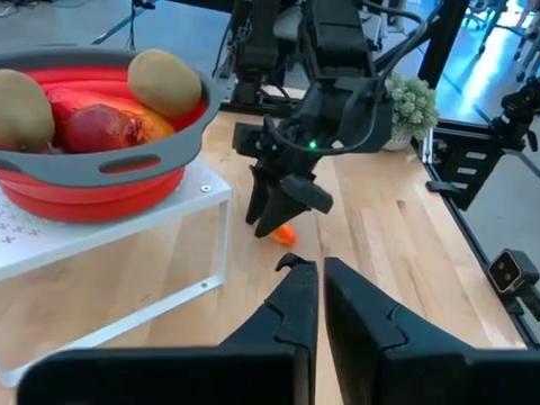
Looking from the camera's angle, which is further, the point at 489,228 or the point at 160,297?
the point at 489,228

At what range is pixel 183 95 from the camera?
0.984 ft

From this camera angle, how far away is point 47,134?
10.77 inches

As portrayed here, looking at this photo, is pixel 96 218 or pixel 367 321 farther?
pixel 96 218

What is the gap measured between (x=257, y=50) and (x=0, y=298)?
21.52 inches

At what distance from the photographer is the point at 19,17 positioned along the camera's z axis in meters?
3.62

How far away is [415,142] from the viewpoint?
0.76 m

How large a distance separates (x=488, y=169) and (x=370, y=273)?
0.56 metres

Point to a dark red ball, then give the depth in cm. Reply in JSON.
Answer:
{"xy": [96, 127], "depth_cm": 26.5}

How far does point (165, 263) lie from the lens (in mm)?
433

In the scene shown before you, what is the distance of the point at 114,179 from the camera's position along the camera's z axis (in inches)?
7.75

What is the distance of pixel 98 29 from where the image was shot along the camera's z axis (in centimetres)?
364.9

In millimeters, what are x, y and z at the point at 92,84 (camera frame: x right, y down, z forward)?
(-165, -110, 345)

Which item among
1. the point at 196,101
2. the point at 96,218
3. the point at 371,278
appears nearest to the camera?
the point at 96,218

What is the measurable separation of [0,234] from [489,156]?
2.947 ft

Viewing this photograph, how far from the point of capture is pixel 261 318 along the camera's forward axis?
0.224 ft

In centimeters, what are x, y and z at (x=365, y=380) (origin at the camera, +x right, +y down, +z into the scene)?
(1.8, 3.3, 6.7)

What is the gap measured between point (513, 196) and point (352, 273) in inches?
104.49
